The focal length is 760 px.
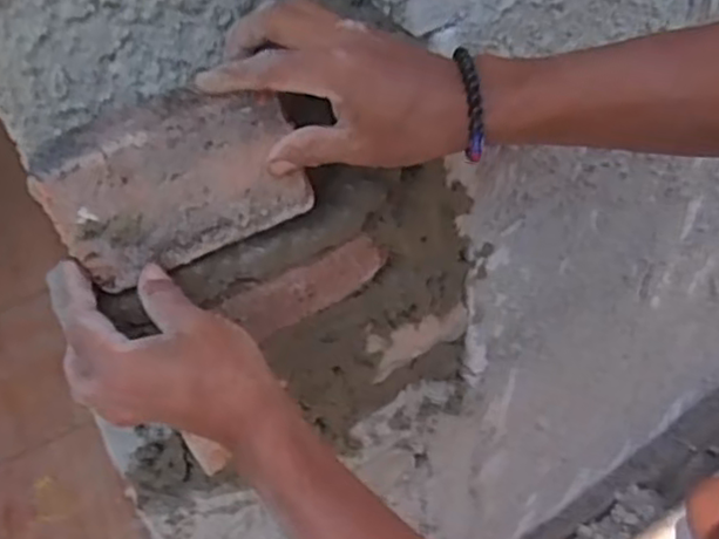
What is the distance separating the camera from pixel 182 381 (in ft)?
1.330

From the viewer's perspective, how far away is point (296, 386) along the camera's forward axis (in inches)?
24.23

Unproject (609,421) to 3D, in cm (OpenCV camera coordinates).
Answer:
(35.5, 21.6, 108.0)

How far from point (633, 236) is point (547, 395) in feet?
0.772

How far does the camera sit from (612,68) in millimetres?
413

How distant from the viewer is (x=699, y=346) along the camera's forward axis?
111.4 centimetres

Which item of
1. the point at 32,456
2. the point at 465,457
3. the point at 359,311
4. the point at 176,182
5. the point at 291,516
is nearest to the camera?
the point at 291,516

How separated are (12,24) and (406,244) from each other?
0.963 feet

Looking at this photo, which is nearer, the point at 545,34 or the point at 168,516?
the point at 545,34

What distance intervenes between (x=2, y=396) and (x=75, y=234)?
1.320 m

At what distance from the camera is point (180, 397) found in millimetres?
405

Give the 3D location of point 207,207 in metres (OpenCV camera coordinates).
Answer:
(-0.090, -0.036, 0.451)

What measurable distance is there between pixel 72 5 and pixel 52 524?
1228mm

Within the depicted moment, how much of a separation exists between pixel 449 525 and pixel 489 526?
82 millimetres

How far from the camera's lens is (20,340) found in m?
1.654

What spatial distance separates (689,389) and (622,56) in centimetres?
95.7

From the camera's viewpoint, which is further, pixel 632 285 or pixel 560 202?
pixel 632 285

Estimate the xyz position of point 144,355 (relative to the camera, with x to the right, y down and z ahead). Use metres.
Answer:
(-0.113, 0.045, 0.408)

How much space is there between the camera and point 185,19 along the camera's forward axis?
42.7cm

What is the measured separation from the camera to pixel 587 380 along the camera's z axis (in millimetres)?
931

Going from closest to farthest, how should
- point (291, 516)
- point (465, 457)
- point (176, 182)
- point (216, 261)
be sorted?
point (291, 516) < point (176, 182) < point (216, 261) < point (465, 457)

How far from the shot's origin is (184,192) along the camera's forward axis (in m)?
0.441

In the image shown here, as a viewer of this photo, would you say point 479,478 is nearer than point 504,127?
No
